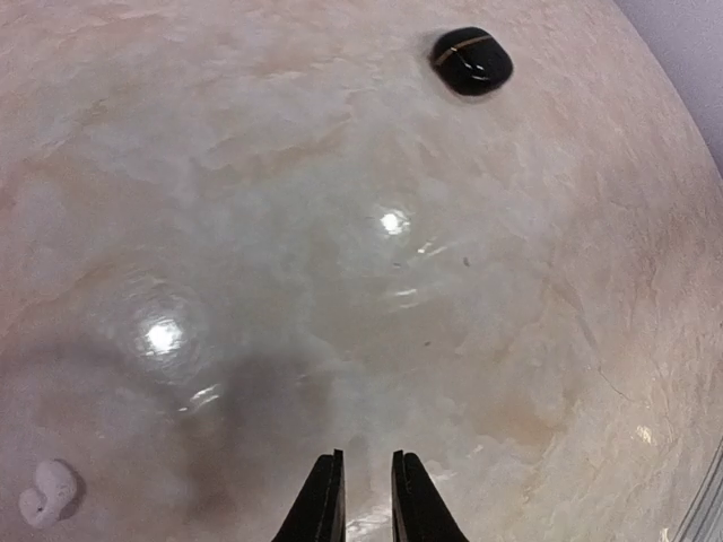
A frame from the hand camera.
**To get my fingers lined up with the small black case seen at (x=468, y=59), which way and how far do I move sideways? (in cm) No need to be exact. Format: JSON Count right as positive.**
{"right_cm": 6}

**Homework: given the wrist camera view, must the robot's hand move up or down to point directly at the small black case? Format: JSON**
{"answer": "up"}

**Given the gripper's current pointing direction, how far ahead of the fingertips is the small black case? (in cm) No need to be exact. Format: JSON**
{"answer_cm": 17}

